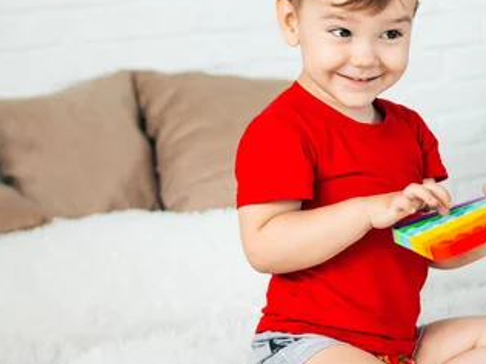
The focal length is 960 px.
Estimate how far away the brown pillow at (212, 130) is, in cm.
190.6
